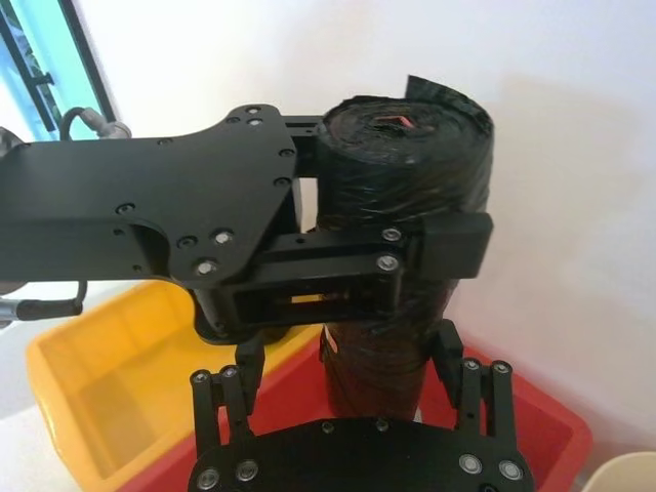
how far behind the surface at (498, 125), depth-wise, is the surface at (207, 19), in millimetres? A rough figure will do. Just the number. 169
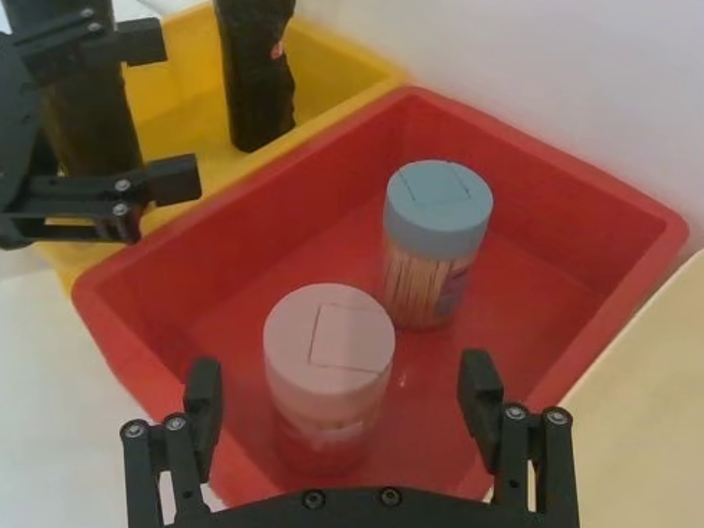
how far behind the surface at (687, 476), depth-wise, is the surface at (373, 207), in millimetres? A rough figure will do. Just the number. 97
